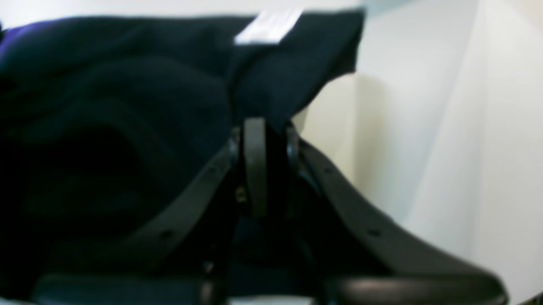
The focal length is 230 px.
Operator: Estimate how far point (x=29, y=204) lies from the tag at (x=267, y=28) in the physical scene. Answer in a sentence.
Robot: The direct distance between the tag at (x=267, y=28) and point (x=29, y=204) works out to 20.0 cm.
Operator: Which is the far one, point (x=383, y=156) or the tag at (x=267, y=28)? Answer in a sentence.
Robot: Seen from the camera, of point (x=383, y=156) and the tag at (x=267, y=28) the further one is point (x=383, y=156).
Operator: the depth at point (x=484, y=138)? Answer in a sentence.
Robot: The distance between the lens and point (x=484, y=138) is 23.3 cm.
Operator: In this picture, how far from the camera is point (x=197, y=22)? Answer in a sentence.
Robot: From where the picture was taken, point (x=197, y=22) is about 17.3 cm away.
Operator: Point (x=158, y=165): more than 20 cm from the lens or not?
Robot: No
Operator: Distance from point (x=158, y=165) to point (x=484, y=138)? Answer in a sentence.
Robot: In the real scene, point (x=484, y=138) and point (x=158, y=165) are separated by 30.2 cm, point to point.
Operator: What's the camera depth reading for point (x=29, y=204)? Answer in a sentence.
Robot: Measured from the camera, point (x=29, y=204) is 14.3 cm away.
